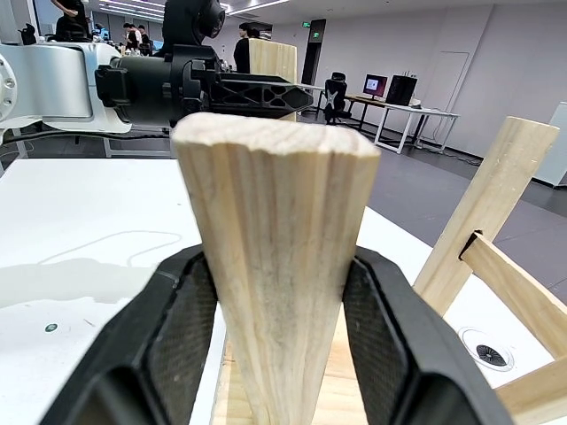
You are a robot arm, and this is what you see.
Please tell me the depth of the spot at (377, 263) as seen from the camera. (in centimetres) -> 7.8 centimetres
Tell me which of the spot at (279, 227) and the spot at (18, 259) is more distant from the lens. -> the spot at (18, 259)
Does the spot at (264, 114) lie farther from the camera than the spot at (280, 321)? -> yes
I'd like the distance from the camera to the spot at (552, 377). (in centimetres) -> 13.0 centimetres
